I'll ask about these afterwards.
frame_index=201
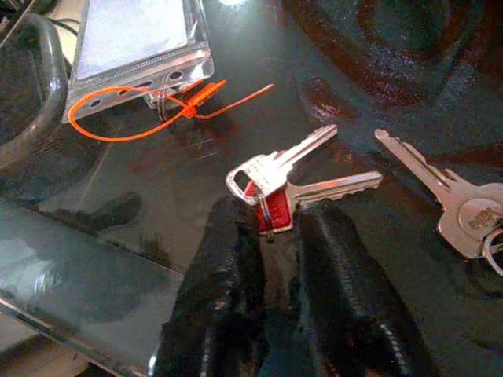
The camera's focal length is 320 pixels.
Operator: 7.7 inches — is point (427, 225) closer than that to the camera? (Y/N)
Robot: Y.
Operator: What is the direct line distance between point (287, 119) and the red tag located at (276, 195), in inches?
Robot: distance from point (287, 119) to the red tag located at (276, 195) is roughly 1.6 inches
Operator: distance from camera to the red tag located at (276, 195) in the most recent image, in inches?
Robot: The distance between the lens and the red tag located at (276, 195) in the most recent image is 4.3 inches.
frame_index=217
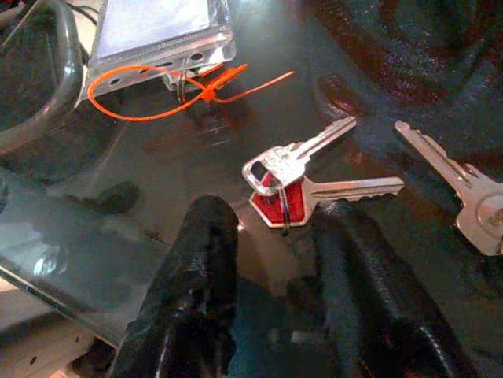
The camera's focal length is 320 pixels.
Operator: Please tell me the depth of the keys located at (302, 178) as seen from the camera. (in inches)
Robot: The scene depth at the keys located at (302, 178) is 4.4 inches.
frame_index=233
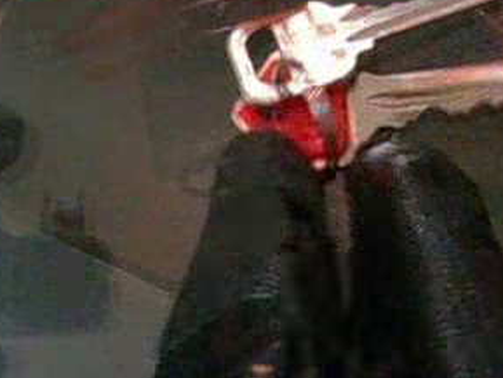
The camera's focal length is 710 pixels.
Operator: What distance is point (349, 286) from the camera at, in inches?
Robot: In camera coordinates, point (349, 286) has a depth of 3.0 inches.
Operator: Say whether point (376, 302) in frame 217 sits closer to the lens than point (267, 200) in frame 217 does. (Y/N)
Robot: Y.
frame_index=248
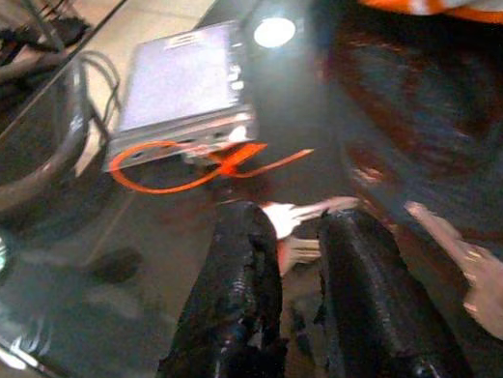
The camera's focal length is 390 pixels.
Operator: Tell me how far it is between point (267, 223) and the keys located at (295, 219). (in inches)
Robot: Going straight from point (267, 223) to the keys located at (295, 219) covers 2.4 inches.
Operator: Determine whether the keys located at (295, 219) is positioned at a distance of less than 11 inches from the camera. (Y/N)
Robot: Y.
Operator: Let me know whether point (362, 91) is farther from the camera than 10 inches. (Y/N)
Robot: N.
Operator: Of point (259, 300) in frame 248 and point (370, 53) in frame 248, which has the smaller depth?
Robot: Comparing how far point (259, 300) in frame 248 and point (370, 53) in frame 248 are from the camera, the nearer is point (259, 300) in frame 248.
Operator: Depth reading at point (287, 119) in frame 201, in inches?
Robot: The camera is separated from point (287, 119) in frame 201 by 5.2 inches.
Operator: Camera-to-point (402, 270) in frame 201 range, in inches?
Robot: Along the camera's viewing axis, point (402, 270) in frame 201 is 3.9 inches out.
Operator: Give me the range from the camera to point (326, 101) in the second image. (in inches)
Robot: Point (326, 101) in the second image appears at a camera distance of 5.2 inches.
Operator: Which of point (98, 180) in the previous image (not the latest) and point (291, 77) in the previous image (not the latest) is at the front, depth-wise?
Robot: Looking at point (98, 180) in the previous image (not the latest) and point (291, 77) in the previous image (not the latest), what sits nearer the lens is point (291, 77) in the previous image (not the latest).
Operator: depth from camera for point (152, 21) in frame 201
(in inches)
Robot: Point (152, 21) in frame 201 has a depth from the camera of 5.7 inches.
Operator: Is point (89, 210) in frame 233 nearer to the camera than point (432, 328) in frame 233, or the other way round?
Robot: Between point (432, 328) in frame 233 and point (89, 210) in frame 233, the lens is nearest to point (432, 328) in frame 233.
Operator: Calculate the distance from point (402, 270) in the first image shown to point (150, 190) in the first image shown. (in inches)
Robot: Measured point to point, point (402, 270) in the first image shown and point (150, 190) in the first image shown are 4.0 inches apart.
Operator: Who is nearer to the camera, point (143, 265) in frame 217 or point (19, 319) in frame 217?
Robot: Between point (143, 265) in frame 217 and point (19, 319) in frame 217, the one more in the foreground is point (143, 265) in frame 217.
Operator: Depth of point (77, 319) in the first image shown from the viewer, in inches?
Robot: Point (77, 319) in the first image shown appears at a camera distance of 4.9 inches.
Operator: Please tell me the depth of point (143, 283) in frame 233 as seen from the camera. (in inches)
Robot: Point (143, 283) in frame 233 lies at roughly 4.8 inches from the camera.
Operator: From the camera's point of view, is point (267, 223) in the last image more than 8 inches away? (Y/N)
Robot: N.
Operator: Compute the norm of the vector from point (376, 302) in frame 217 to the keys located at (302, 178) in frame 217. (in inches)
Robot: A string stretched from point (376, 302) in frame 217 to the keys located at (302, 178) in frame 217 would measure 2.2 inches.
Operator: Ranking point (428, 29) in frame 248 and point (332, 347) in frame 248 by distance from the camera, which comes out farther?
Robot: Depth comparison of point (428, 29) in frame 248 and point (332, 347) in frame 248: the farther is point (428, 29) in frame 248.
